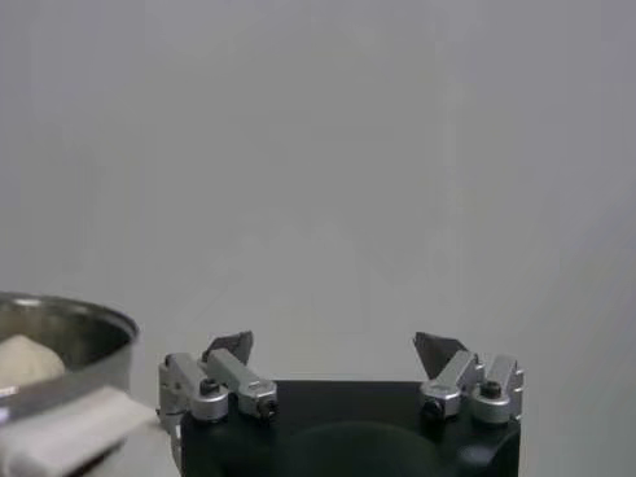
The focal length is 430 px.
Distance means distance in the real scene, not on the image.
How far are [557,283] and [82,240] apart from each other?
26.84 inches

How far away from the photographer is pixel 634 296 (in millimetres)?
463

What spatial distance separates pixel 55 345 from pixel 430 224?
1.410ft

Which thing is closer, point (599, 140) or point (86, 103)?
point (599, 140)

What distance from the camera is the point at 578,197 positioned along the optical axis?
18.82 inches

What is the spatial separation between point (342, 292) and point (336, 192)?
0.13 meters

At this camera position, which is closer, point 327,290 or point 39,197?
point 327,290

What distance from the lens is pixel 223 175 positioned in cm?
61.1

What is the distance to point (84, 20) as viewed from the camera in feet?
2.24

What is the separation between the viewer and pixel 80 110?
26.84 inches

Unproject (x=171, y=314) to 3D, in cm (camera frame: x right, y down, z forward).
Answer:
(-21.7, 11.2, 62.7)

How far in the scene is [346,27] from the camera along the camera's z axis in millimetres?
559

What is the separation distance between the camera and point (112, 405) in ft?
0.87

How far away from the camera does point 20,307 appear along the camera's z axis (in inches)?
16.59

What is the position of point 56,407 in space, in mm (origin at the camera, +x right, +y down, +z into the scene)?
(-154, 99, 245)

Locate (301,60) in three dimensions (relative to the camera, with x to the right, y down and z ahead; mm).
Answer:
(-23, -243, 578)

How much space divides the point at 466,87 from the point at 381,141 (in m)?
0.12

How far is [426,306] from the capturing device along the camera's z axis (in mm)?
527

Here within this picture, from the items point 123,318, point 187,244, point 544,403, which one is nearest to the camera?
point 123,318

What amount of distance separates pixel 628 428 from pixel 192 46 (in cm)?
74.3

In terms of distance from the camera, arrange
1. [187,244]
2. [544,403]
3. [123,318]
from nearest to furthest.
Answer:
[123,318], [544,403], [187,244]

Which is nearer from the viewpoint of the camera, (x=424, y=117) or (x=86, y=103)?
(x=424, y=117)

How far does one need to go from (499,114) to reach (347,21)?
0.759 ft
